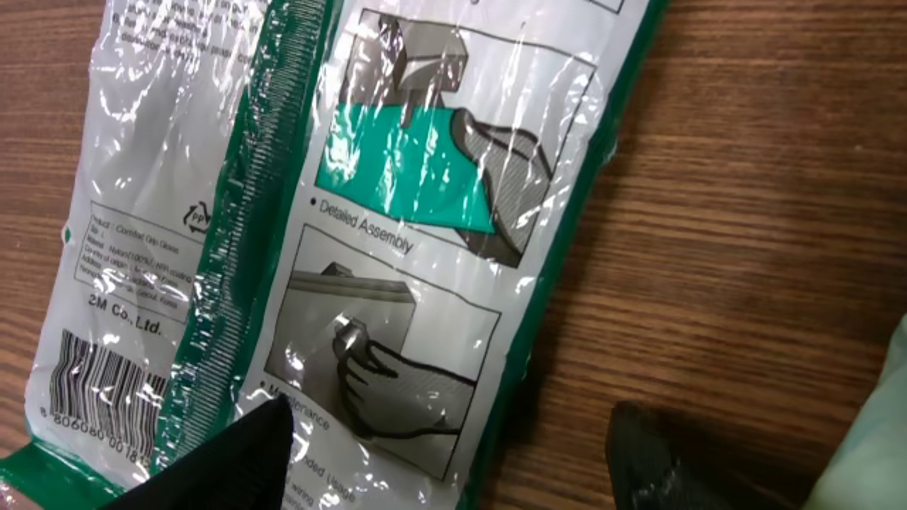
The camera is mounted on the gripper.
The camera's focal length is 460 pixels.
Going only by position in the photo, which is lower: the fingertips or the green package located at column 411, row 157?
The fingertips.

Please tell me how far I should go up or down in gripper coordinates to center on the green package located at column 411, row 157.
Up: 0.050 m.

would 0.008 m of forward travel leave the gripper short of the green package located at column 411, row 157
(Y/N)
Y.

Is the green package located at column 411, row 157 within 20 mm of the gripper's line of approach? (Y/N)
N.

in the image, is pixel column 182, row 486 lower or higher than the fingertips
Lower.

